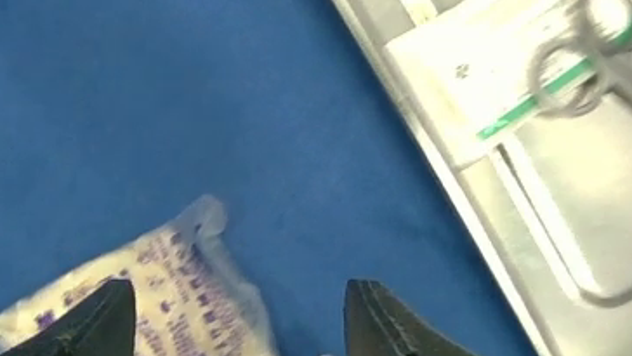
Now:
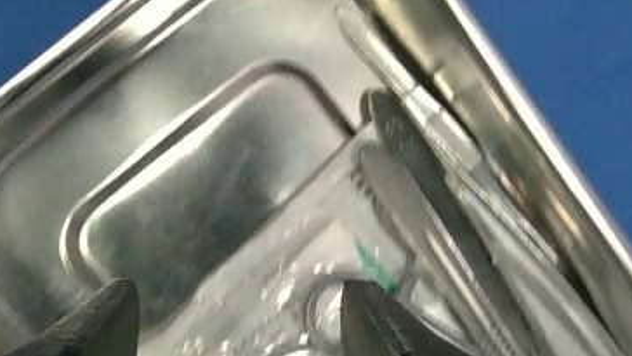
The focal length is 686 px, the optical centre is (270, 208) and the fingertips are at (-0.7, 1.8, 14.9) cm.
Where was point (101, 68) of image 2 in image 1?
out of view
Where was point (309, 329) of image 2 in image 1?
[577, 26]
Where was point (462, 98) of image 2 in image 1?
out of view
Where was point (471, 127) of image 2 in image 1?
out of view
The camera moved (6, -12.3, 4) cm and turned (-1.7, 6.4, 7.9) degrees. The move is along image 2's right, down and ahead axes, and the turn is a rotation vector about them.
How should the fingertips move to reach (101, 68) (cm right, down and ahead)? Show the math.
Same point in image 1: out of view, so can't triangulate
Depth by eye ≈ 19.4 cm
Right of the camera = (x - centre x) * depth / focal length = (101 - 270) * 19.4 / 686 = -4.8 cm
Down from the camera = (y - centre y) * depth / focal length = (68 - 208) * 19.4 / 686 = -4.0 cm
Offset = (right, down, depth) - fingertips = (-4.8, -4.0, 19.4) - (-0.7, 1.8, 14.9) = (-4.1, -5.8, 4.5) cm
Would closing now pinch that exact spot? no
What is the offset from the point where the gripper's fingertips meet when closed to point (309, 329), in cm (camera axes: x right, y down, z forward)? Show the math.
Same point in image 1: (577, 26)
Lens distortion: small
Corrected for the turn = (577, 26) rotated by (1.7, -6.4, -7.9) degrees = (464, -22)
Disparity in y = -22 - 329 = -351 px
Pixels from centre = -22 - 208 = -230 px
Depth = (focal length * move down - pixels from centre * move ahead) / disparity = (686 * (-12.3) - (-230) * 4) / (-351) = (-8437.8 - (-920)) / (-351) = -7517.8 / (-351) = 21.4 cm
Right of the camera = (x - centre x) * depth / focal length = (309 - 270) * 21.4 / 686 = 1.2 cm
Down from the camera = (y - centre y) * depth / focal length = (329 - 208) * 21.4 / 686 = 3.8 cm
Offset = (right, down, depth) - fingertips = (1.2, 3.8, 21.4) - (-0.7, 1.8, 14.9) = (1.9, 2.0, 6.5) cm
Would closing now pinch that exact spot? no
